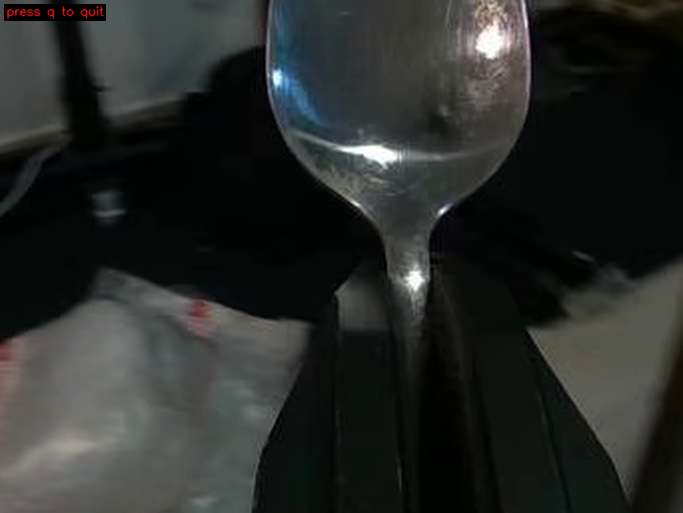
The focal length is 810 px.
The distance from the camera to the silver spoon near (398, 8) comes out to 4.6 in.
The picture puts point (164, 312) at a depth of 46.2 in.
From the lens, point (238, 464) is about 38.6 in away.
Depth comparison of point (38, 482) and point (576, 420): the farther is point (38, 482).
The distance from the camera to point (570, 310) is 48.7 in.
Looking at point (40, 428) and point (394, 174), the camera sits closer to point (394, 174).
